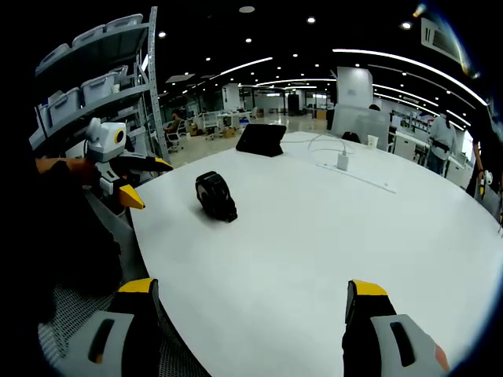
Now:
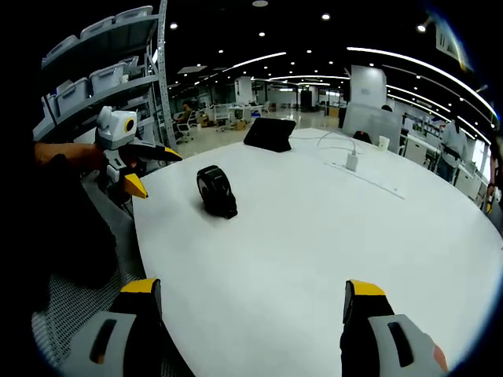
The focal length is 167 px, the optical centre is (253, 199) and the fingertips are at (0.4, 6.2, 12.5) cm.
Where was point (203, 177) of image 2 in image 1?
[202, 182]
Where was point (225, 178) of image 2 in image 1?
[224, 183]
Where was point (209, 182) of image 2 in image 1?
[209, 187]
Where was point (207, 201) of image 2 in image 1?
[207, 206]
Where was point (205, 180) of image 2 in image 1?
[205, 185]
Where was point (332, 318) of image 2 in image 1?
[333, 318]
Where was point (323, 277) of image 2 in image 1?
[322, 277]
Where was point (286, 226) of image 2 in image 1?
[285, 226]
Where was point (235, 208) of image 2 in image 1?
[235, 212]
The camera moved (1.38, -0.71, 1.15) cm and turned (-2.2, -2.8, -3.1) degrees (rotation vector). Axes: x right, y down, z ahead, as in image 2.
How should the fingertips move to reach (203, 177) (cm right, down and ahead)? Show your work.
Match in image 1: (202, 182)
Lens distortion: small
Without the rotation = (202, 182) rotated by (2.2, 2.8, 3.1) degrees = (212, 173)
Disparity in x = 212 - 203 = 9 px, too small to triangulate
Depth by eye ≈ 30.7 cm
Right of the camera ≈ -9.6 cm
Down from the camera ≈ -4.3 cm
From the fingertips = (right, down, depth) - fingertips = (-9.6, -4.3, 30.7) - (0.4, 6.2, 12.5) = (-10.0, -10.5, 18.2) cm
Between the fingers? no
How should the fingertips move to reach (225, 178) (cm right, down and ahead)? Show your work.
Match in image 1: (224, 183)
Lens distortion: small
Without the rotation = (224, 183) rotated by (2.2, 2.8, 3.1) degrees = (233, 175)
Disparity in x = 233 - 225 = 8 px, too small to triangulate
Depth by eye ≈ 30.9 cm
Right of the camera ≈ -5.3 cm
Down from the camera ≈ -4.0 cm
From the fingertips = (right, down, depth) - fingertips = (-5.3, -4.0, 30.9) - (0.4, 6.2, 12.5) = (-5.7, -10.2, 18.4) cm
Between the fingers? no
